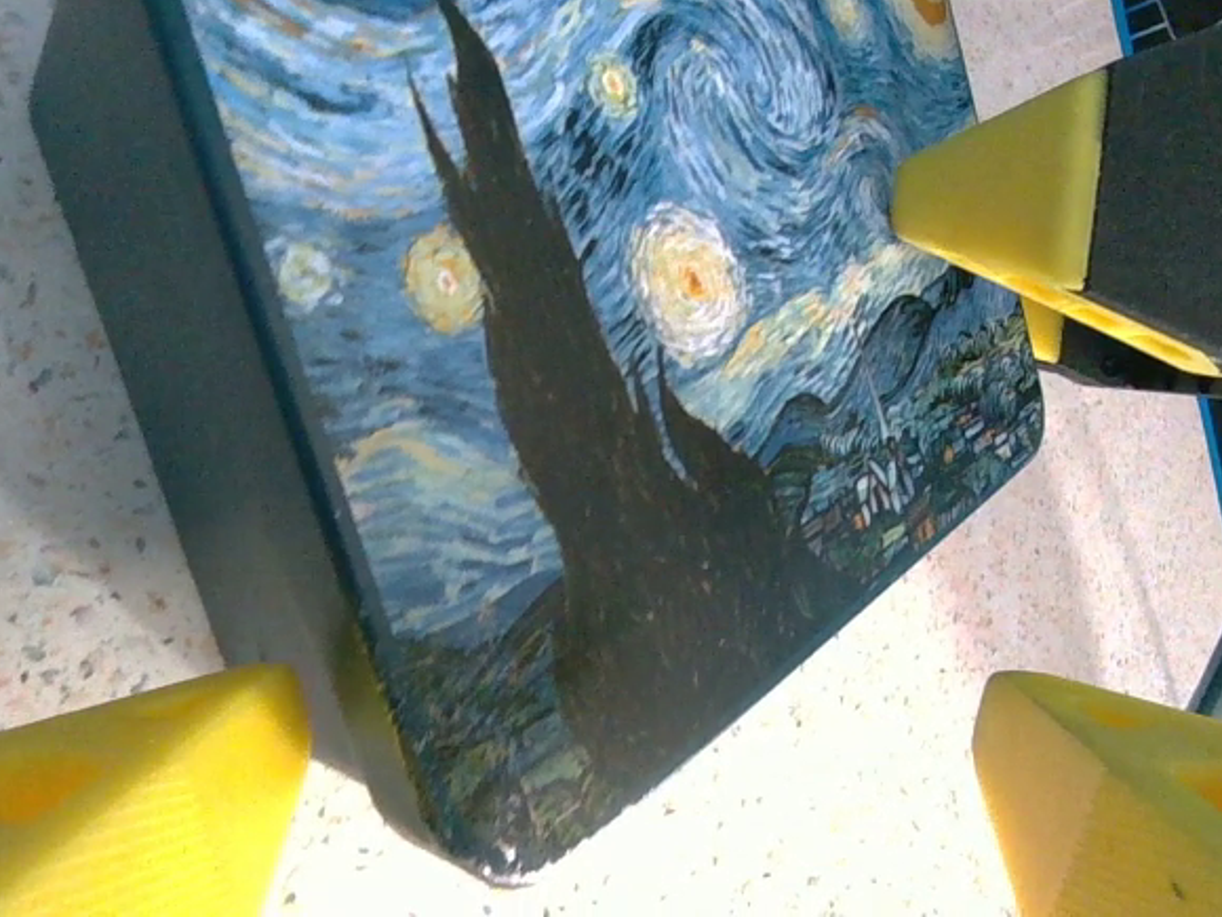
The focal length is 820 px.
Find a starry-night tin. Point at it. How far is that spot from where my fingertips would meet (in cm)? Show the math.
Where the fingertips would meet: at (638, 711), depth ≈ 9.3 cm
Starry-night tin: at (555, 391), depth ≈ 10.0 cm
Forward = object depth − fingertip depth = 10.0 − 9.3 = 0.7 cm
Right of the fingertips ≈ -1.0 cm
Down from the fingertips ≈ -3.7 cm
Distance = √(forward² + right² + down²) = √(0.7² + (-1.0)² + (-3.7)²) = 3.9 cm
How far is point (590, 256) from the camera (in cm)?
10.6
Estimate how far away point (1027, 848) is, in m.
0.08
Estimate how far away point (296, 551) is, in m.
0.09
